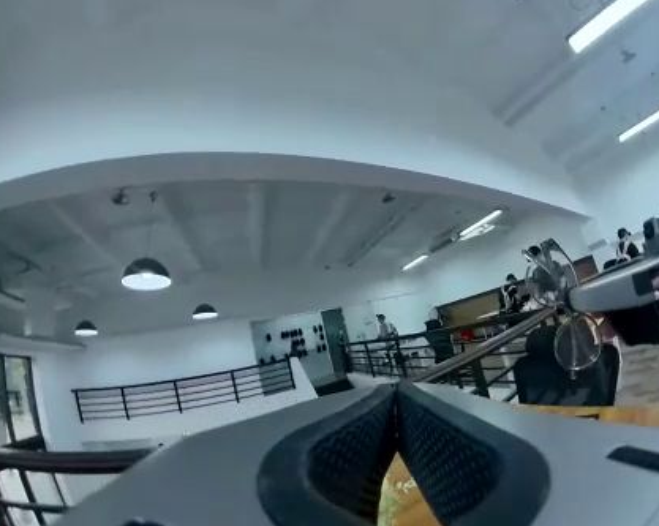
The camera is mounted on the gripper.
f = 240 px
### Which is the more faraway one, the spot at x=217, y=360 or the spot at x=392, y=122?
spot at x=217, y=360

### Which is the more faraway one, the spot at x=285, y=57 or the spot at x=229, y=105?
spot at x=285, y=57

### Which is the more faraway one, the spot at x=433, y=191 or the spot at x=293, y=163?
spot at x=433, y=191

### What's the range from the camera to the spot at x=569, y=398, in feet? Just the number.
2.2

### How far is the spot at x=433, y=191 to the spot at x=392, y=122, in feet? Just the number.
2.2

